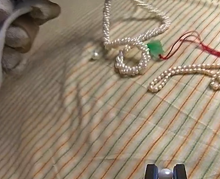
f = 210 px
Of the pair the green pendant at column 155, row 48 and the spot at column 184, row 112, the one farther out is the green pendant at column 155, row 48.
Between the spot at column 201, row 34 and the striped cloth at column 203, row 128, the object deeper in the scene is the spot at column 201, row 34.
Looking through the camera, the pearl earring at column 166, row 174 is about 10.8 cm away.
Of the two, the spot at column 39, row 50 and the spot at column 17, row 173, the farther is the spot at column 39, row 50.
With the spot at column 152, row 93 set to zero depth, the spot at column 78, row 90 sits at 3.4 cm.
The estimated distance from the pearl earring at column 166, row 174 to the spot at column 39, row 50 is 27.2 cm.
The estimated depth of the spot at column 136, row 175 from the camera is 14.9 cm.
